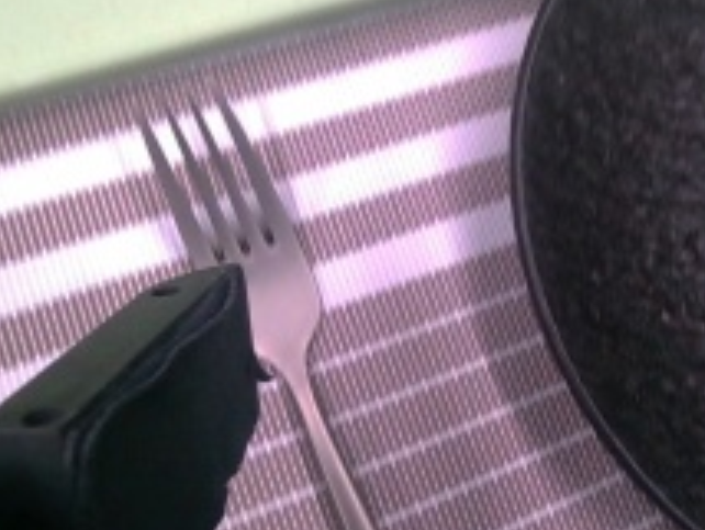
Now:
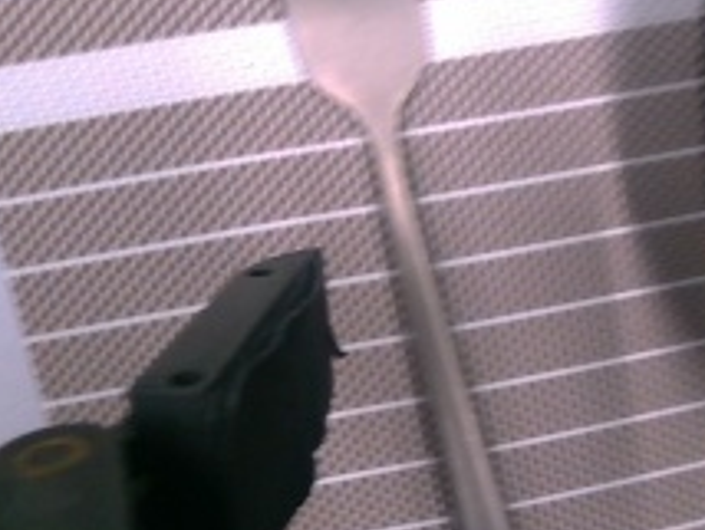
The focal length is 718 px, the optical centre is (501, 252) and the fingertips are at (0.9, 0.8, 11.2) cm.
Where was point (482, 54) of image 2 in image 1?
[365, 296]
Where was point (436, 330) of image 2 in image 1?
[363, 528]
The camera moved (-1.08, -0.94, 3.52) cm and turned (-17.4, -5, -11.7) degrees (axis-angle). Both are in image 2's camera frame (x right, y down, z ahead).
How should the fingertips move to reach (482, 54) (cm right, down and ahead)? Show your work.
Match in image 1: (365, 296)
Lens distortion: small
Corrected for the turn = (365, 296) rotated by (17.4, 5, 11.7) degrees = (442, 54)
Disparity in x = 442 - 482 = -40 px
Pixels from centre = 442 - 501 = -59 px
Depth = (focal length * move right - pixels from centre * move ahead) / disparity = (718 * (-1.08) - (-59) * 3.52) / (-40) = (-775.44 - (-207.68)) / (-40) = -567.76 / (-40) = 14.2 cm
Right of the camera = (x - centre x) * depth / focal length = (482 - 501) * 14.2 / 718 = -0.4 cm
Down from the camera = (y - centre y) * depth / focal length = (54 - 252) * 14.2 / 718 = -3.9 cm
From the fingertips = (right, down, depth) - fingertips = (-0.4, -3.9, 14.2) - (0.9, 0.8, 11.2) = (-1.3, -4.7, 3.0) cm
Would the fingertips close on that exact spot? no
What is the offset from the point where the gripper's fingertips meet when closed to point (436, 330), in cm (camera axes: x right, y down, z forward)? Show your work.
Match in image 1: (363, 528)
Lens distortion: small
Corrected for the turn = (363, 528) rotated by (17.4, 5, 11.7) degrees = (406, 272)
Disparity in y = 272 - 330 = -58 px
Pixels from centre = 272 - 252 = 20 px
Depth = (focal length * move down - pixels from centre * move ahead) / disparity = (718 * (-0.94) - 20 * 3.52) / (-58) = (-674.92 - 70.4) / (-58) = -745.32 / (-58) = 12.9 cm
Right of the camera = (x - centre x) * depth / focal length = (436 - 501) * 12.9 / 718 = -1.2 cm
Down from the camera = (y - centre y) * depth / focal length = (330 - 252) * 12.9 / 718 = 1.4 cm
From the fingertips = (right, down, depth) - fingertips = (-1.2, 1.4, 12.9) - (0.9, 0.8, 11.2) = (-2.1, 0.6, 1.7) cm
Would the fingertips close on that exact spot? maybe
